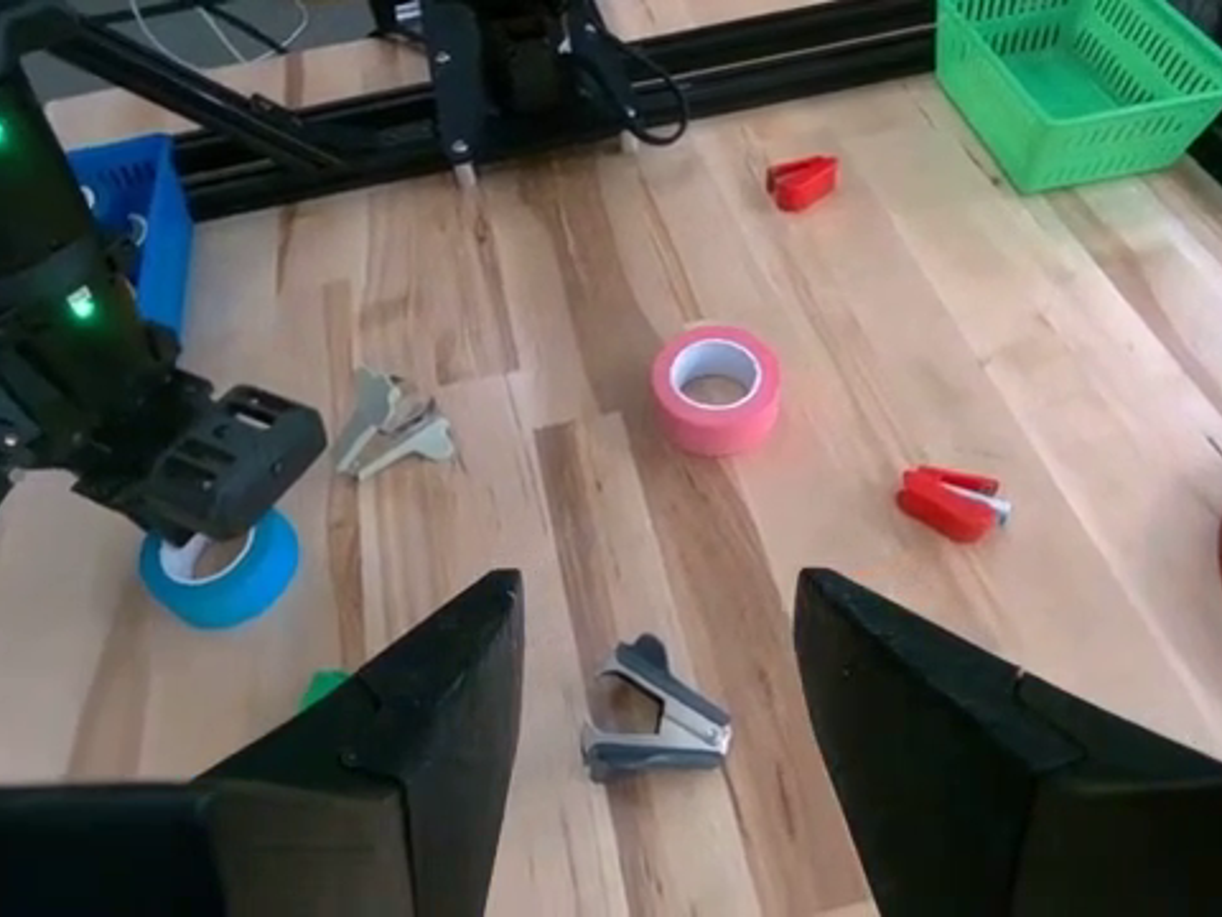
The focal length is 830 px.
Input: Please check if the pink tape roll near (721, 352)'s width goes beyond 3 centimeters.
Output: yes
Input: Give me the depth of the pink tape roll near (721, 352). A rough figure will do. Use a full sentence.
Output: In camera coordinates, the pink tape roll near (721, 352) has a depth of 40 centimeters.
